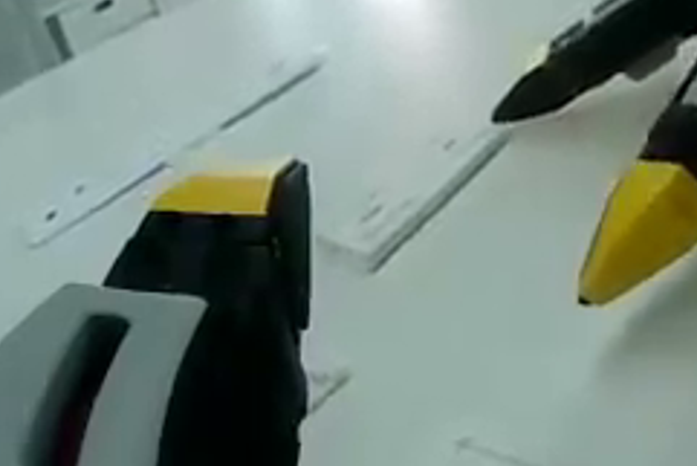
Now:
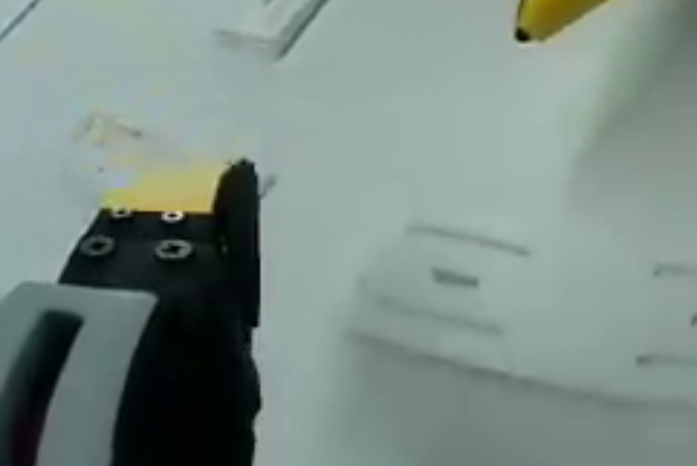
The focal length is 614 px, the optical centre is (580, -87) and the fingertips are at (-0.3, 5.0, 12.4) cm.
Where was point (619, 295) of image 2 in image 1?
out of view
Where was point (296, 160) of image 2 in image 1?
[372, 367]
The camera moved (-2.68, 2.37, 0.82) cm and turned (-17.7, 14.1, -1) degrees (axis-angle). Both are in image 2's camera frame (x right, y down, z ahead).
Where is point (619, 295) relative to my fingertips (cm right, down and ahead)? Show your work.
Same point in image 1: out of view, so can't triangulate
Depth ~ 12.1 cm
Right of the camera ~ 0.9 cm
Down from the camera ~ 8.8 cm
From the fingertips = (right, down, depth) - fingertips = (0.9, 8.8, 12.1) - (-0.3, 5.0, 12.4) = (1.2, 3.8, -0.3) cm
Between the fingers? no
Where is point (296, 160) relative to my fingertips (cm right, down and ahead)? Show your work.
Same point in image 1: (372, 367)
Lens distortion: too large to triangulate
Depth ~ 16.4 cm
Right of the camera ~ -8.8 cm
Down from the camera ~ 7.7 cm
From the fingertips = (right, down, depth) - fingertips = (-8.8, 7.7, 16.4) - (-0.3, 5.0, 12.4) = (-8.5, 2.7, 4.0) cm
Between the fingers? no
